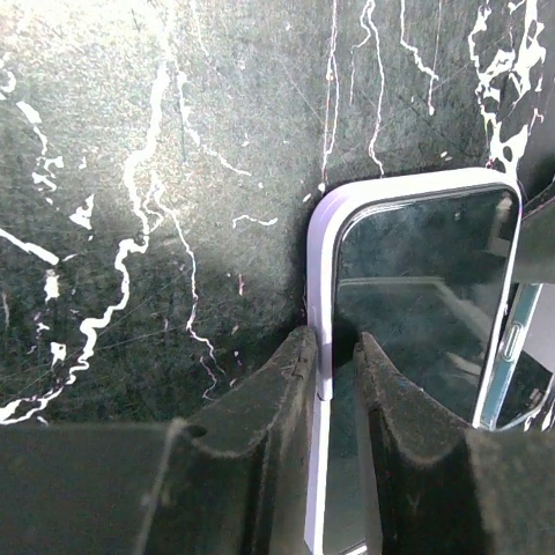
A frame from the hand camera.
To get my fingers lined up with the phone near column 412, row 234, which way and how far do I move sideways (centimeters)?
Should be 2.3 cm right.
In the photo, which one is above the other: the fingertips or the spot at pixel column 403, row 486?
The fingertips appear above the spot at pixel column 403, row 486 in the photo.
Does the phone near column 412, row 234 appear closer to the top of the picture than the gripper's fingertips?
Yes.
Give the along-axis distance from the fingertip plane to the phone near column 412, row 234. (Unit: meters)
Roughly 0.022 m.
